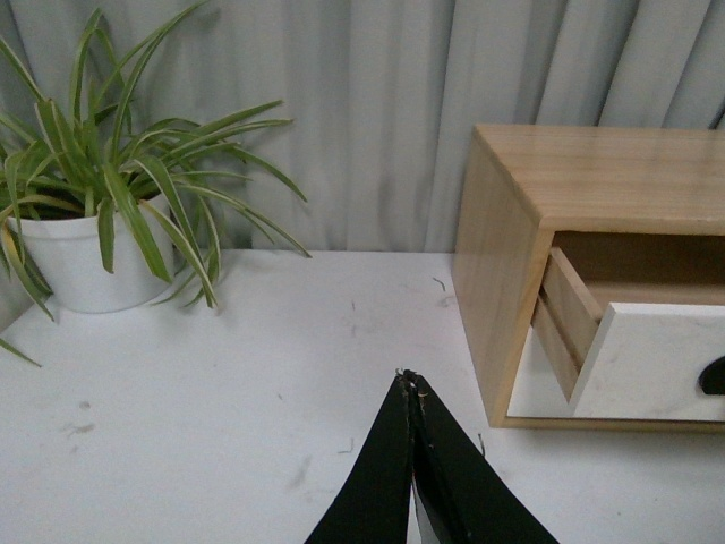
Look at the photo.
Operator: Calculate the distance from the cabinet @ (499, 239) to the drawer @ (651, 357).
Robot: Best guess: 7 inches.
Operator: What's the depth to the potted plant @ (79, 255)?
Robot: The potted plant @ (79, 255) sits about 19 inches away.
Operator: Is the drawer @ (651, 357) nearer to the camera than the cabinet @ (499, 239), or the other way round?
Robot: The drawer is in front.
